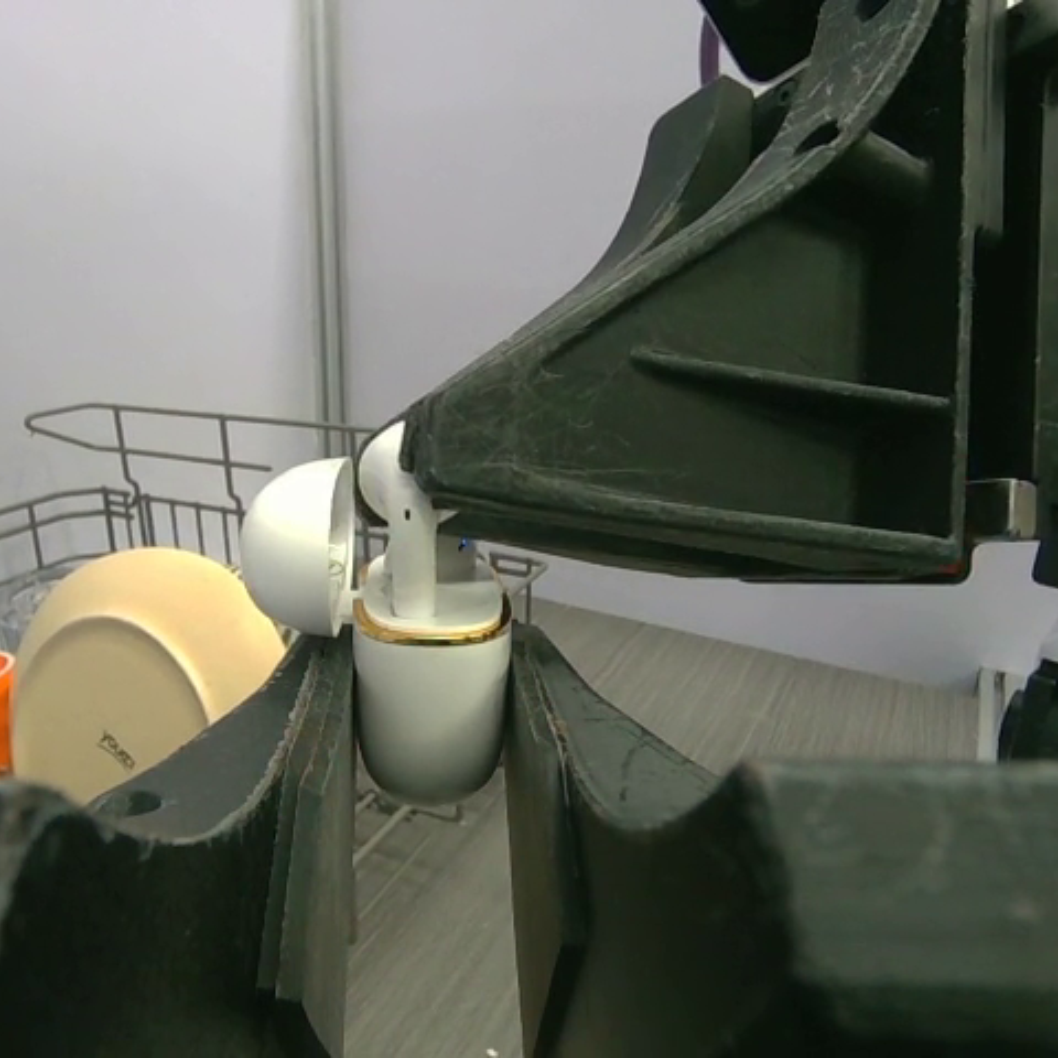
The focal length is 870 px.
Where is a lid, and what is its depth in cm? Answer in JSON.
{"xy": [300, 523], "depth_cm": 11.8}
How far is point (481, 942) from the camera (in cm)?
47.2
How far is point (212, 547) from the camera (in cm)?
92.3
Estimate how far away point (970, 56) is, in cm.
13.0
